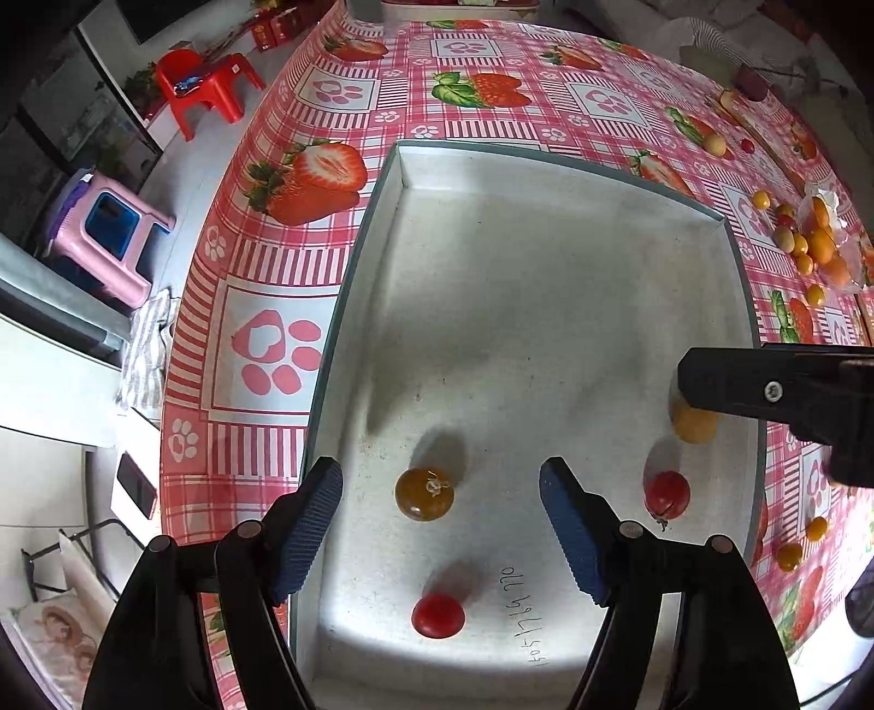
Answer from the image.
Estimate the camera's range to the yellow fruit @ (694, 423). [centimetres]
13.0 centimetres or so.
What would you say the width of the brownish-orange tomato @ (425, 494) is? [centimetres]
Somewhere near 2.3 centimetres.
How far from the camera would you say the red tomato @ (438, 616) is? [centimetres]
The camera is 11.0 centimetres from the red tomato @ (438, 616).
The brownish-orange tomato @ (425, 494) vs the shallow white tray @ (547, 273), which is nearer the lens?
Looks like the brownish-orange tomato.
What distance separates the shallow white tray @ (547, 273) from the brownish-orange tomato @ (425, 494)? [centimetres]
12.4 centimetres
